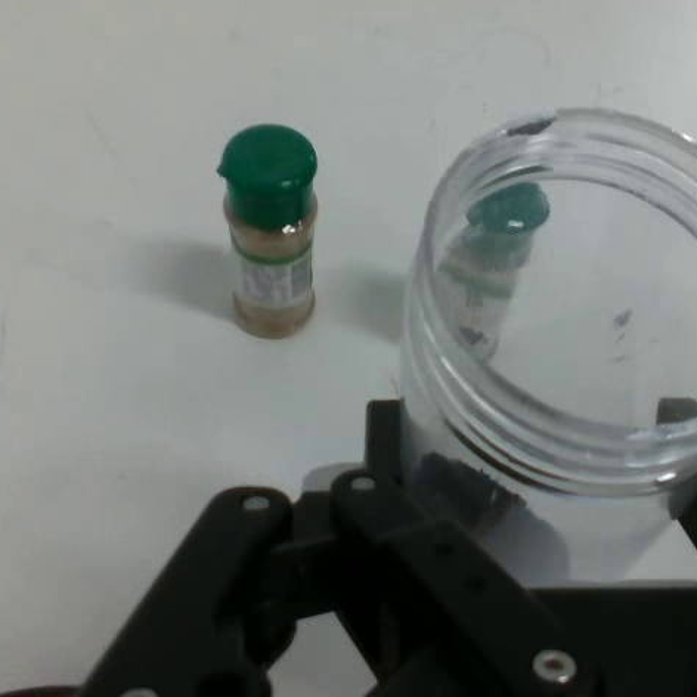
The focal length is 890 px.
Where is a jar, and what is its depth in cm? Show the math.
Location: (268, 161)
Edge pixels: (231, 231), (313, 231)
Span in the image = 313 - 231 = 82 px
True span ~ 3.3 cm
Distance from the camera = focal length * true span / span in the image = 890 * 3.3 / 82 = 35.8 cm
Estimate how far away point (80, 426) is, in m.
0.381
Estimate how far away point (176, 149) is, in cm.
47.3
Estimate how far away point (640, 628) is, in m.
0.111
